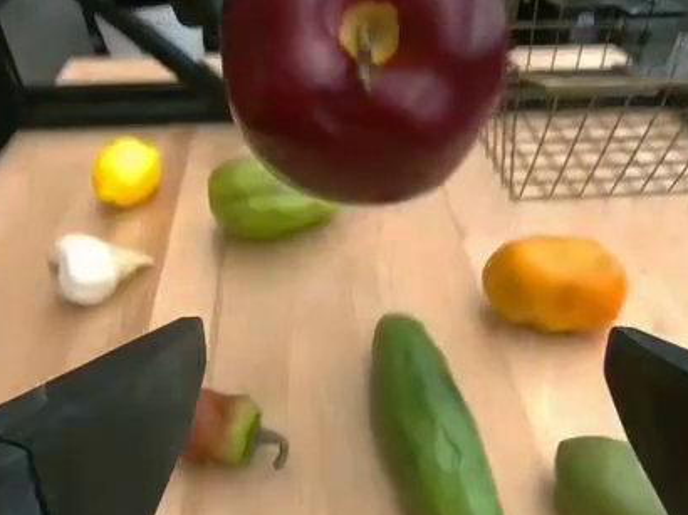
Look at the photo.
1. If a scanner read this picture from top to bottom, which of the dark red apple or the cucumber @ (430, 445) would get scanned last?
the cucumber
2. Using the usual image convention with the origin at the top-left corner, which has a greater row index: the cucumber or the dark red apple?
the cucumber
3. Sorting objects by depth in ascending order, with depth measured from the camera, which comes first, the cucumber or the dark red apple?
the dark red apple
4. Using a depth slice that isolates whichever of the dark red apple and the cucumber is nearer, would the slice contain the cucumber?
no
